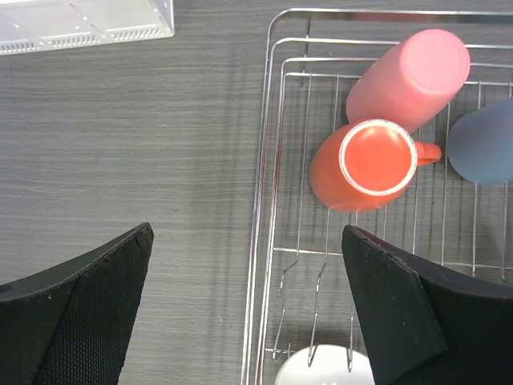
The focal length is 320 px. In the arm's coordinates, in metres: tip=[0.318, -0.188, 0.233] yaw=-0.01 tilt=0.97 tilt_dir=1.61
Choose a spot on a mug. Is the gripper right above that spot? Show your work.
Mug: at (362, 168)
Spot straight below the gripper: (266, 227)
Gap right in the image ≈ 0.076 m
Gap up in the image ≈ 0.045 m
Image right, in the arm's axes = (cos(yaw), sin(yaw)) = (cos(-0.01), sin(-0.01)) = (1.000, -0.010)
Image up, in the arm's axes = (-sin(yaw), cos(yaw)) = (0.010, 1.000)
Move = gap right × image right + gap up × image up = 0.076 × (1.000, -0.010) + 0.045 × (0.010, 1.000) = (0.076, 0.044) m
New position = tip + move = (0.318, -0.188) + (0.076, 0.044) = (0.394, -0.144) m
Length of the move = √(0.076² + 0.044²) = 0.088 m
Lined up (within 0.02 m)? 0.088 ≥ 0.02, so no
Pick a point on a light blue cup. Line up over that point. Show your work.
Light blue cup: at (479, 144)
Spot straight below the gripper: (266, 227)
Gap right in the image ≈ 0.193 m
Gap up in the image ≈ 0.073 m
Image right, in the arm's axes = (cos(yaw), sin(yaw)) = (cos(-0.01), sin(-0.01)) = (1.000, -0.010)
Image up, in the arm's axes = (-sin(yaw), cos(yaw)) = (0.010, 1.000)
Move = gap right × image right + gap up × image up = 0.193 × (1.000, -0.010) + 0.073 × (0.010, 1.000) = (0.194, 0.071) m
New position = tip + move = (0.318, -0.188) + (0.194, 0.071) = (0.512, -0.117) m
Length of the move = √(0.194² + 0.071²) = 0.207 m
Lined up to begin with (within 0.02 m)? 0.207 ≥ 0.02, so no
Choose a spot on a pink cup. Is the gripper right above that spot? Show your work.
Pink cup: at (409, 86)
Spot straight below the gripper: (266, 227)
Gap right in the image ≈ 0.110 m
Gap up in the image ≈ 0.104 m
Image right, in the arm's axes = (cos(yaw), sin(yaw)) = (cos(-0.01), sin(-0.01)) = (1.000, -0.010)
Image up, in the arm's axes = (-sin(yaw), cos(yaw)) = (0.010, 1.000)
Move = gap right × image right + gap up × image up = 0.110 × (1.000, -0.010) + 0.104 × (0.010, 1.000) = (0.111, 0.103) m
New position = tip + move = (0.318, -0.188) + (0.111, 0.103) = (0.429, -0.085) m
Length of the move = √(0.111² + 0.103²) = 0.151 m
Lined up (within 0.02 m)? 0.151 ≥ 0.02, so no
